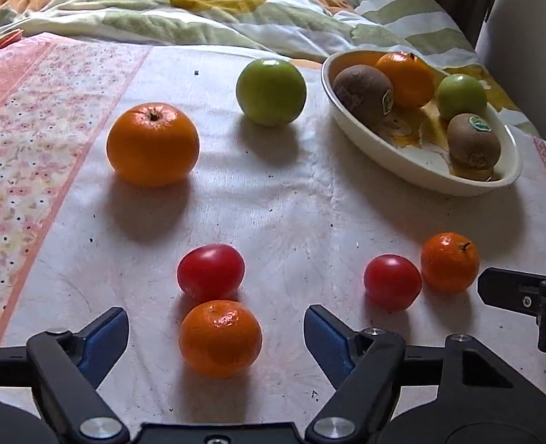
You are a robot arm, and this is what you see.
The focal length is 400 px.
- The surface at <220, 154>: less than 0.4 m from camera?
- Yes.
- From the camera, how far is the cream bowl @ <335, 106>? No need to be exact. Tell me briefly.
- I'd estimate 0.29 m.
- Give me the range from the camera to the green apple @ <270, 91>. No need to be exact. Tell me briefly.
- Its depth is about 0.29 m.
